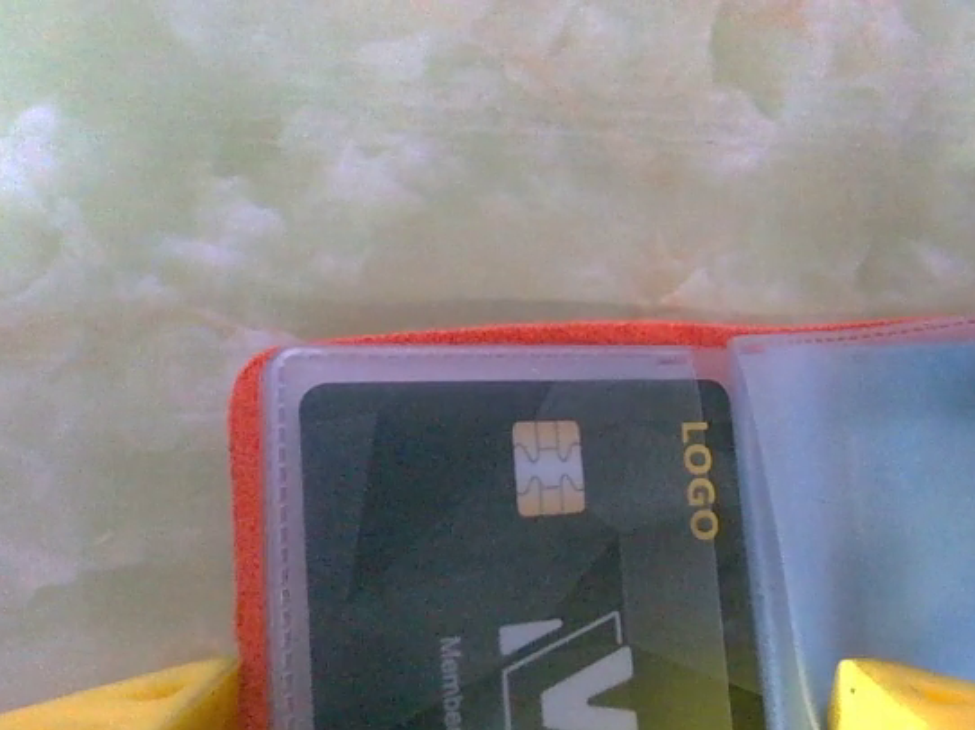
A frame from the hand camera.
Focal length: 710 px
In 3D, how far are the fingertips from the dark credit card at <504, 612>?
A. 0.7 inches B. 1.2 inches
A
